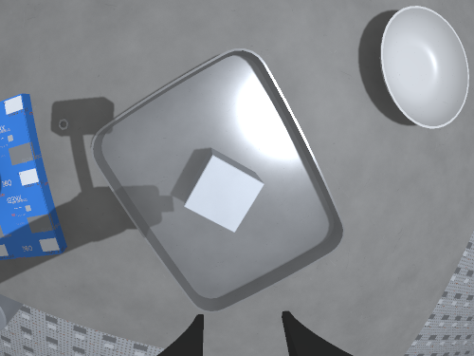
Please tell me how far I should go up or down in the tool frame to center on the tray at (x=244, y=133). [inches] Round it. 2 inches up.
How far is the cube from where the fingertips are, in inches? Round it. 7 inches.
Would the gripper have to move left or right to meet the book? Left.
